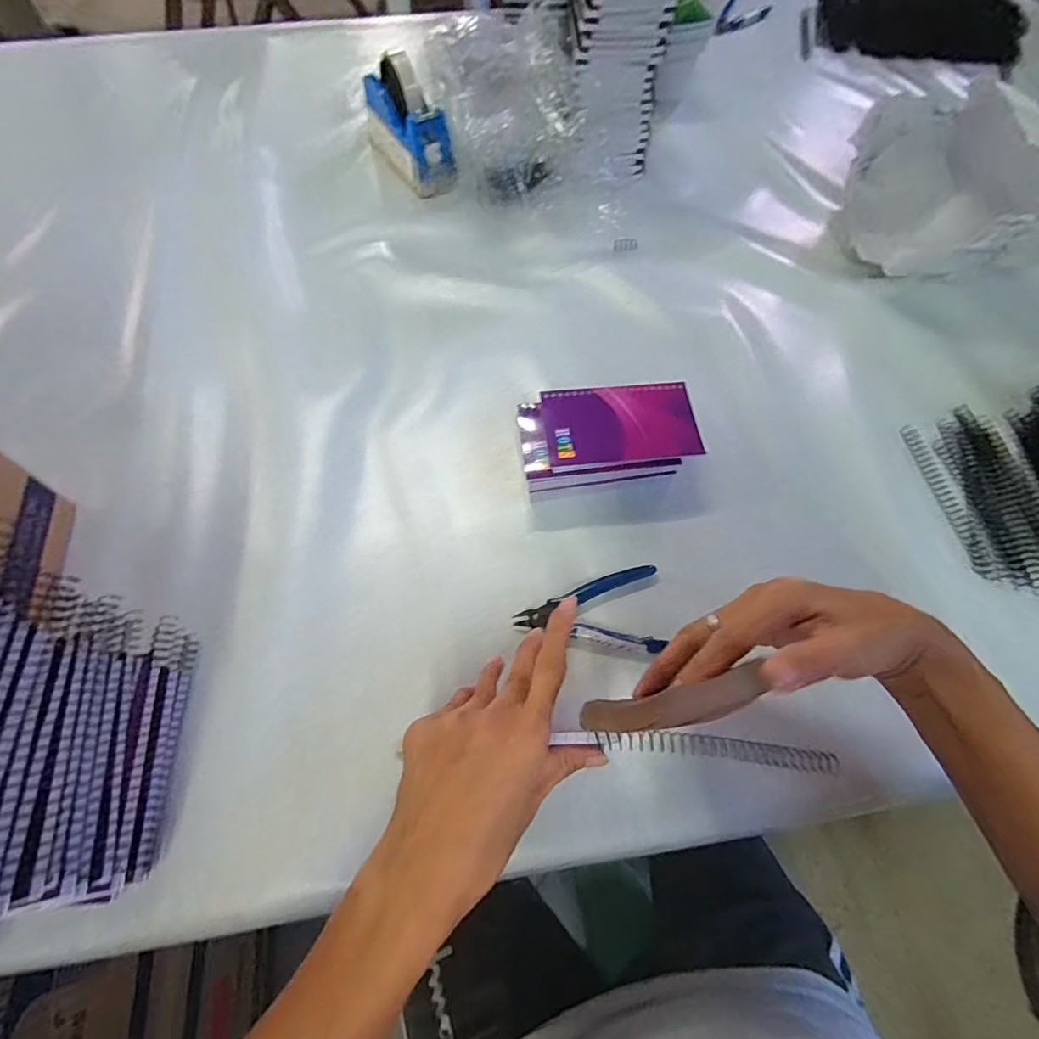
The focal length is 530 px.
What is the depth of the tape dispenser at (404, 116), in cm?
66.7
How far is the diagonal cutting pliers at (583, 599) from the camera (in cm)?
41.4
